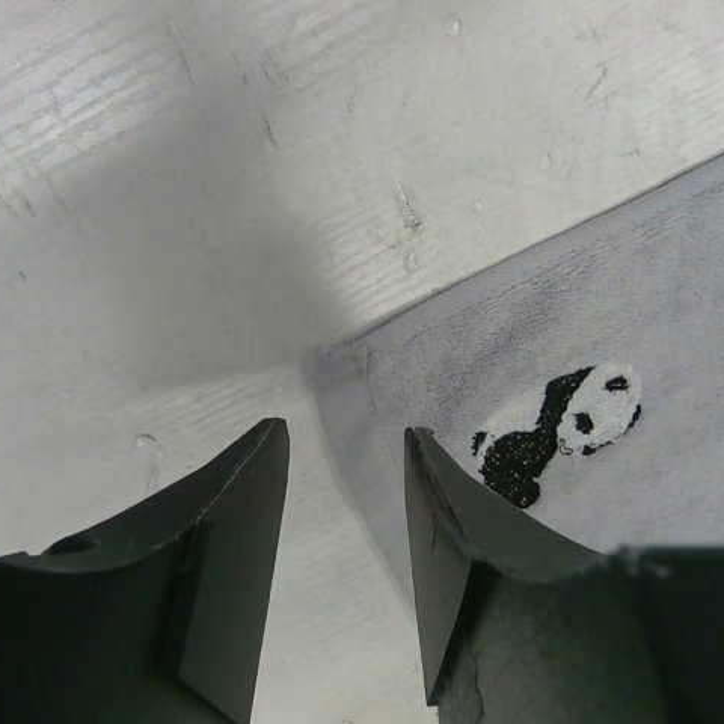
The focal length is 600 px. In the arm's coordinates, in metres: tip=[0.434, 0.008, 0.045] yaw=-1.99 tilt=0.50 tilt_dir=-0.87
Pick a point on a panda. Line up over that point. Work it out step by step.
Panda: pixel (589, 406)
Going straight down, the gripper lands at: (325, 385)
Error right in the picture ≈ 0.092 m
Error up in the picture ≈ -0.019 m
Picture right, in the arm's axes = (cos(yaw), sin(yaw)) = (cos(-1.99), sin(-1.99)) = (-0.407, -0.913)
Picture up, in the arm's axes = (-sin(yaw), cos(yaw)) = (0.913, -0.407)
Move = error right · picture right + error up · picture up = 0.092 · (-0.407, -0.913) + (-0.019) · (0.913, -0.407) = (-0.055, -0.076) m
New position = tip + move = (0.434, 0.008) + (-0.055, -0.076) = (0.379, -0.068) m
Distance to move = √((-0.055)² + (-0.076)²) = 0.094 m
Lined up already (within 0.02 m)? 0.094 ≥ 0.02, so no
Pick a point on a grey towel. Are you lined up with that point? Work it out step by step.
Grey towel: pixel (709, 285)
Going straight down, the gripper lands at: (325, 385)
Error right in the picture ≈ 0.129 m
Error up in the picture ≈ 0.021 m
Picture right, in the arm's axes = (cos(yaw), sin(yaw)) = (cos(-1.99), sin(-1.99)) = (-0.407, -0.913)
Picture up, in the arm's axes = (-sin(yaw), cos(yaw)) = (0.913, -0.407)
Move = error right · picture right + error up · picture up = 0.129 · (-0.407, -0.913) + 0.021 · (0.913, -0.407) = (-0.033, -0.126) m
New position = tip + move = (0.434, 0.008) + (-0.033, -0.126) = (0.401, -0.118) m
Distance to move = √((-0.033)² + (-0.126)²) = 0.130 m
Lined up (within 0.02 m)? 0.130 ≥ 0.02, so no
